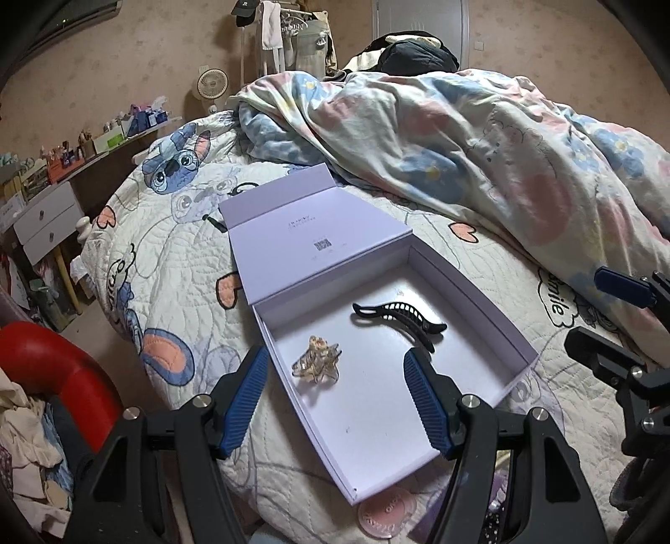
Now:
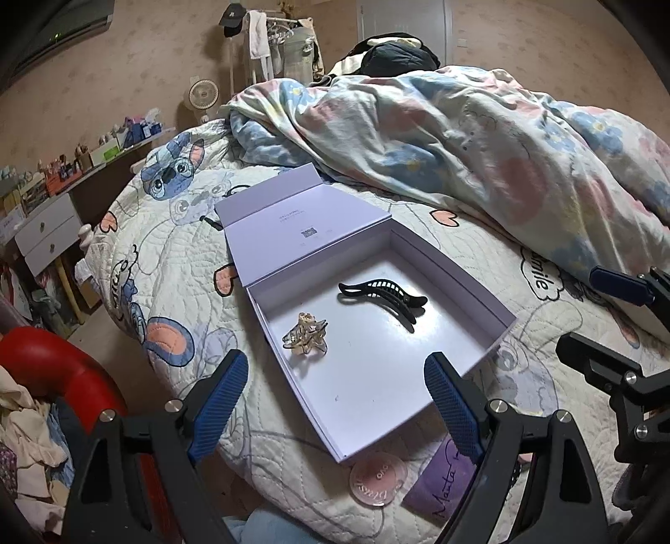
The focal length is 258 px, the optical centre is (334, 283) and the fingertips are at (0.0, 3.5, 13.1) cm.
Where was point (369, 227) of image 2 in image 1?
[388, 242]
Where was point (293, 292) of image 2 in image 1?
[303, 309]
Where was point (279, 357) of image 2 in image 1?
[286, 382]
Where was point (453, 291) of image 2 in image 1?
[473, 317]
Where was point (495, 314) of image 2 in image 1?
[514, 345]
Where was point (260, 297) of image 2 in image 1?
[267, 315]
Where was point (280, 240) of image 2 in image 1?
[290, 251]
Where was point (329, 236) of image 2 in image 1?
[344, 250]
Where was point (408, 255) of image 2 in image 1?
[427, 274]
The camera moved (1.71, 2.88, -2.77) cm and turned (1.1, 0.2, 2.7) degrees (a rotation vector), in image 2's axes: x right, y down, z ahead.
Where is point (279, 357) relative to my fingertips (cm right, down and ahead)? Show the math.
Match in image 1: (286, 382)
Lens distortion: too large to triangulate
Depth ~ 24.4 cm
Right of the camera ~ -5.4 cm
Down from the camera ~ 7.3 cm
From the fingertips = (right, down, depth) - fingertips = (-5.4, 7.3, 24.4) - (0.0, 3.5, 13.1) = (-5.4, 3.8, 11.3) cm
Would closing now pinch that exact spot? no
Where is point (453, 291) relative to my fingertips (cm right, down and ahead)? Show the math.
Match in image 1: (473, 317)
Lens distortion: too large to triangulate
Depth ~ 29.9 cm
Right of the camera ~ 15.0 cm
Down from the camera ~ 1.1 cm
From the fingertips = (right, down, depth) - fingertips = (15.0, 1.1, 29.9) - (0.0, 3.5, 13.1) = (15.0, -2.4, 16.8) cm
Would closing now pinch that exact spot? no
